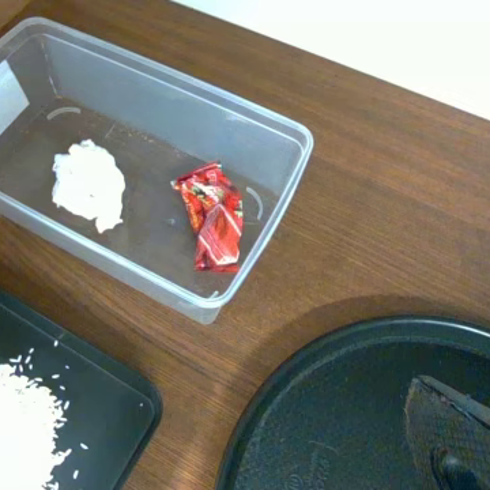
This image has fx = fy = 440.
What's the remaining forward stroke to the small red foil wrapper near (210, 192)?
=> Estimated 33.6 centimetres.
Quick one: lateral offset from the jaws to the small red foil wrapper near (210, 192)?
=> From here, 1.4 centimetres to the right.
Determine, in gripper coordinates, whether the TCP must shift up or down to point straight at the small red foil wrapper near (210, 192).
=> Shift down.
